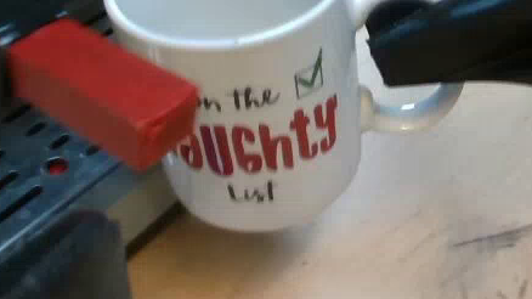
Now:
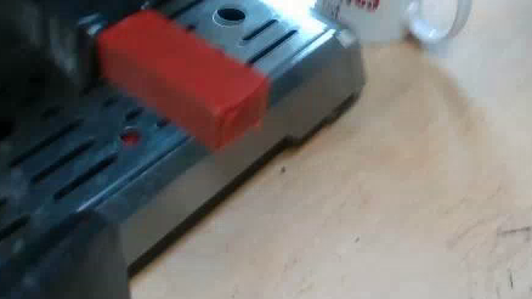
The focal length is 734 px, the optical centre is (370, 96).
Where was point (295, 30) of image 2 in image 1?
hidden
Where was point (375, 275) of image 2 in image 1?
[325, 296]
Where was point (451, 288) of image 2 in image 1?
out of view
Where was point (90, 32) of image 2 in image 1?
out of view
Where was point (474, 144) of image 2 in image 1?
[422, 155]
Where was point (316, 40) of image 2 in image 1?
hidden
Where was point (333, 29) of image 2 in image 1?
hidden
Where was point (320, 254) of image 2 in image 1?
[266, 277]
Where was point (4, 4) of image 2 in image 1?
out of view
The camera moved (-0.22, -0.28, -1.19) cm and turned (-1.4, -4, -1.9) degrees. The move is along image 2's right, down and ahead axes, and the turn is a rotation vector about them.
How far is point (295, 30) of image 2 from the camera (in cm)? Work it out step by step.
In image 1: hidden, so can't triangulate
Depth by eye ≈ 44.2 cm
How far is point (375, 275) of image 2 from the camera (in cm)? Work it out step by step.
In image 1: (325, 296)
Lens distortion: small
With the camera's turn undone = (325, 296) rotated by (1.4, 4, 1.9) degrees = (370, 276)
Shift in x = 370 − 375 = -5 px, too small to triangulate
Depth by eye ≈ 38.6 cm
